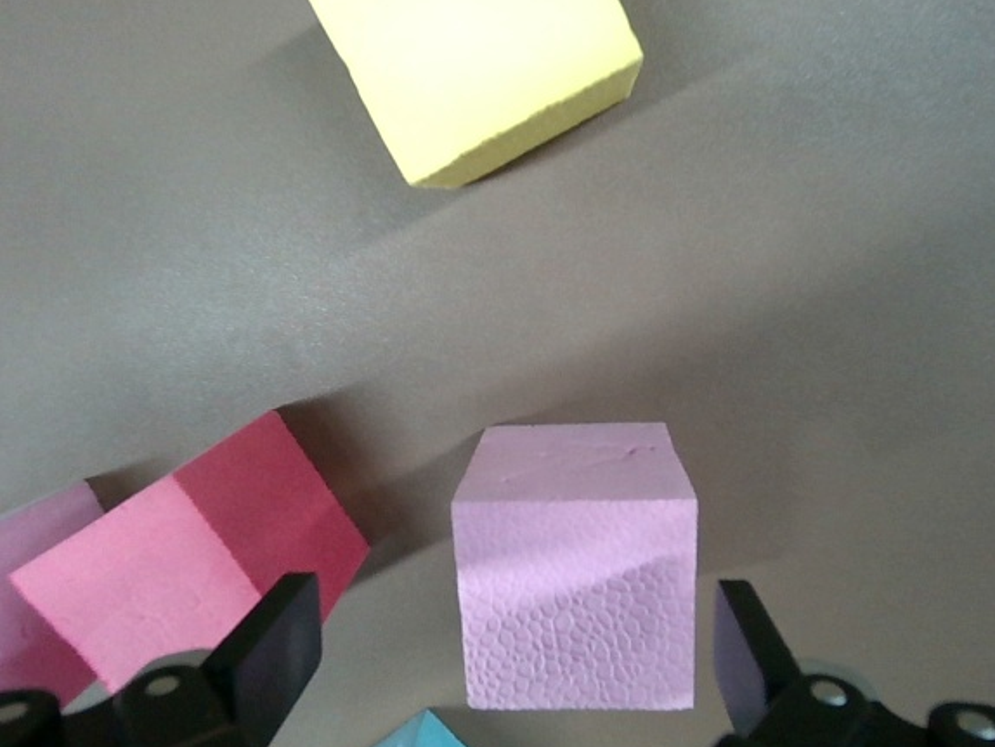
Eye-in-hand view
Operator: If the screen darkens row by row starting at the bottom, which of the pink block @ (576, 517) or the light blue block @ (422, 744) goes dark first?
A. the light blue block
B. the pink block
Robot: A.
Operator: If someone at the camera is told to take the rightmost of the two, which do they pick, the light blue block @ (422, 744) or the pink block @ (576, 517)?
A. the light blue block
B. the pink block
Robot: B.
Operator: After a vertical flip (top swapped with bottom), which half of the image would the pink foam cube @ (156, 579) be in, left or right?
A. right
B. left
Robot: B.
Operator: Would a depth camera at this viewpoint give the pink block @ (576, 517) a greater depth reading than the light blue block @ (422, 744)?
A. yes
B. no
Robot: B.
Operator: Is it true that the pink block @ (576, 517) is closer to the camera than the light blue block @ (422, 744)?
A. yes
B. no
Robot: A.
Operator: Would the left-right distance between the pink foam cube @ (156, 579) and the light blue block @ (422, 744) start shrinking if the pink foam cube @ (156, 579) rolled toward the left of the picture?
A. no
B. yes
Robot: A.
